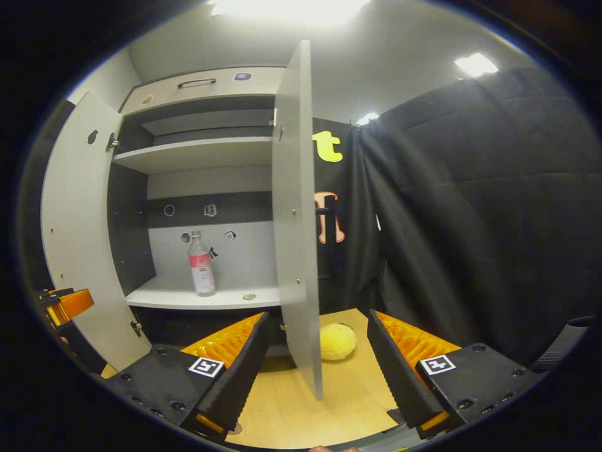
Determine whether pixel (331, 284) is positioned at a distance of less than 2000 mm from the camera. yep
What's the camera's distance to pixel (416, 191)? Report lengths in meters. 0.855 m
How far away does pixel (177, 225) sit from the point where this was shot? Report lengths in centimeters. 60.6 cm
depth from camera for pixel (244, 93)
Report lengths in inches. 15.1 in
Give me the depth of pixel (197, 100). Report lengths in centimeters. 36.4 cm
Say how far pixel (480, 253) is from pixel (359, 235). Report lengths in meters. 0.689 m
